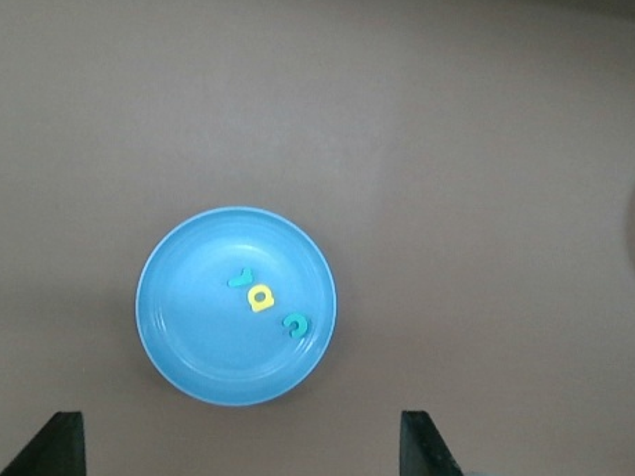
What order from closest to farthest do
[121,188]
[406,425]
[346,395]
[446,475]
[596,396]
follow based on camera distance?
[446,475] < [406,425] < [121,188] < [346,395] < [596,396]

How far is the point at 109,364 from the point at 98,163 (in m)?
0.205

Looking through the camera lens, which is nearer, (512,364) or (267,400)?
(267,400)

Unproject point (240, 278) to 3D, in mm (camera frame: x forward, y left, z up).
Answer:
(547, 80, -42)

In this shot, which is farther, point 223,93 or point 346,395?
point 346,395

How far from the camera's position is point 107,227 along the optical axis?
1.740 ft

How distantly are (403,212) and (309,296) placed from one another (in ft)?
0.439

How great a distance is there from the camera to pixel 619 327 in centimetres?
61.9

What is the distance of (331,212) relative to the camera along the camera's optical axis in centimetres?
56.5

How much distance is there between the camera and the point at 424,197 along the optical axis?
1.899 ft

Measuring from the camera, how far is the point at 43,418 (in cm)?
53.0

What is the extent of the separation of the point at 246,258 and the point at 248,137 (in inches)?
4.88

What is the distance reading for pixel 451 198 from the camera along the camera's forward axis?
583 millimetres

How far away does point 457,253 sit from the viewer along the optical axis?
1.927 feet

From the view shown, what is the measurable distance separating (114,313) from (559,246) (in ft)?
1.577

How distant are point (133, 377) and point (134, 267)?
0.112 m

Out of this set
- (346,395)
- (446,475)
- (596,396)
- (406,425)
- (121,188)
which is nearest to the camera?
(446,475)

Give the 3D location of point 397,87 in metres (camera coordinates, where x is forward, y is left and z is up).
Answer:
(0.569, -0.084, 0.159)

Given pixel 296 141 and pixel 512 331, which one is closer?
pixel 296 141

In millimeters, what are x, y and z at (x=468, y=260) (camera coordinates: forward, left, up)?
(590, -161, -24)

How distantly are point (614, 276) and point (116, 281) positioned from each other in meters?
0.538

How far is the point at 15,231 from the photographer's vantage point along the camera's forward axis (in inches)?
20.35

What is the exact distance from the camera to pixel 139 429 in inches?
21.46
